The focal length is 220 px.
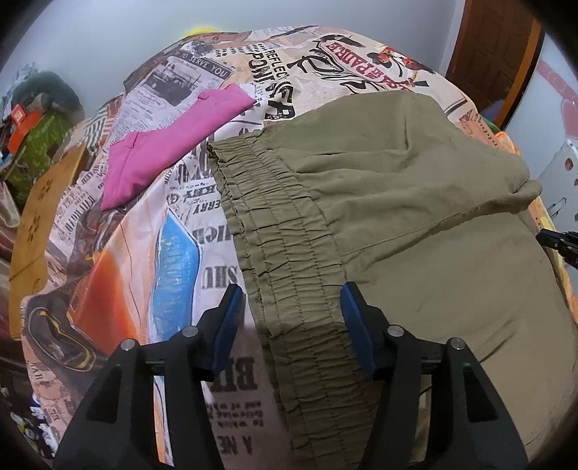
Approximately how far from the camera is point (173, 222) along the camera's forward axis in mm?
168

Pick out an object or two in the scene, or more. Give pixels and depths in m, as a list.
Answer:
- elastic waistband [285, 253]: 0.122 m

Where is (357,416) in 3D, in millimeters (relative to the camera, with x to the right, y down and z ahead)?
(32, 85, 74)

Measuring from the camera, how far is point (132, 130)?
0.306 m

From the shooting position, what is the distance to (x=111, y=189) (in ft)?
0.730

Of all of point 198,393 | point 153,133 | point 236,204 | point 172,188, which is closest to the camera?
point 198,393

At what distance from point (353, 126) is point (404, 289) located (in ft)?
0.597

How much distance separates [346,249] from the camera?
4.80 inches

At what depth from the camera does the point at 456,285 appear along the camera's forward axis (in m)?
0.109

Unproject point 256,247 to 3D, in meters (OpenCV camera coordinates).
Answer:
(-0.019, 0.008, 0.125)

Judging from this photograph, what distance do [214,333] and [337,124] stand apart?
8.93 inches

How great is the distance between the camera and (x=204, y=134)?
218 mm

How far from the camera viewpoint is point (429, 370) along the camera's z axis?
6.1 centimetres

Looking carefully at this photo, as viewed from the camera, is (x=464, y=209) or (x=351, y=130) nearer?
(x=464, y=209)

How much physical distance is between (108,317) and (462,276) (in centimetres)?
28.6

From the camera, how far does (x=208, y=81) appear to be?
0.360m

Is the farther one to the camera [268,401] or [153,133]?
[153,133]

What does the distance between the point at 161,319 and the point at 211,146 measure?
0.164 meters
